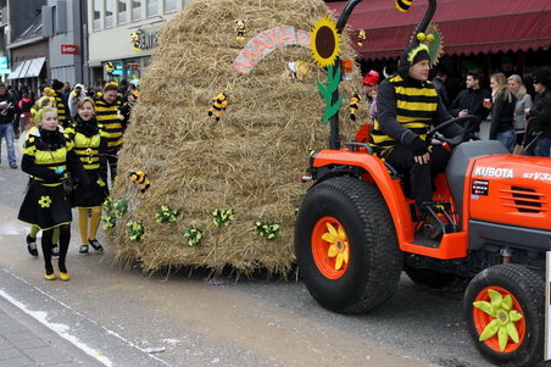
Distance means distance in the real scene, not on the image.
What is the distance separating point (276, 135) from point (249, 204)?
0.64m

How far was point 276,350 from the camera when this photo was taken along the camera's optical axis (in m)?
5.19

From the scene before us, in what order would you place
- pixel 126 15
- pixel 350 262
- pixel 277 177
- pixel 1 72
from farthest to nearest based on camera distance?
pixel 1 72 > pixel 126 15 > pixel 277 177 > pixel 350 262

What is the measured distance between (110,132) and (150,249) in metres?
3.07

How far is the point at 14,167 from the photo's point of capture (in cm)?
1689

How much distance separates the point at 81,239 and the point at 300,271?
383cm

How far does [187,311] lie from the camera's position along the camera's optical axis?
615 centimetres

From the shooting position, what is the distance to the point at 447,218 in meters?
5.39

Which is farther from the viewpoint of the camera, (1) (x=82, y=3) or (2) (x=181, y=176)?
(1) (x=82, y=3)

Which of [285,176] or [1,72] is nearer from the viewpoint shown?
[285,176]

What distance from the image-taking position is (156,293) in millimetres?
6748

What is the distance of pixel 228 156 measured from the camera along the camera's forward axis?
6854mm

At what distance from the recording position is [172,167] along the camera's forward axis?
6976 millimetres

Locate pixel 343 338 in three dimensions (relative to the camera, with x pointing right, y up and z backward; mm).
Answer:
(466, -1064, -5410)

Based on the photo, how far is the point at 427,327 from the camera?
567cm

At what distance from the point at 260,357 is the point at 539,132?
676 centimetres

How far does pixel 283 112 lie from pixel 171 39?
4.52 ft

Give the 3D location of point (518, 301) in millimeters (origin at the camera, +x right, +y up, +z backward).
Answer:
(1411, -687, -4516)

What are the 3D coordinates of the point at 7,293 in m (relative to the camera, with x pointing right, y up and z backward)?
(-2.27, -0.93, -6.80)

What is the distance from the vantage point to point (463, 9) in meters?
13.5

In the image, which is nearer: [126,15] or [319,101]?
[319,101]

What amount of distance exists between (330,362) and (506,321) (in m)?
1.11

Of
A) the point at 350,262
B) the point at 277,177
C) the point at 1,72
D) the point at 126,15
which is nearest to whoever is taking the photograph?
the point at 350,262
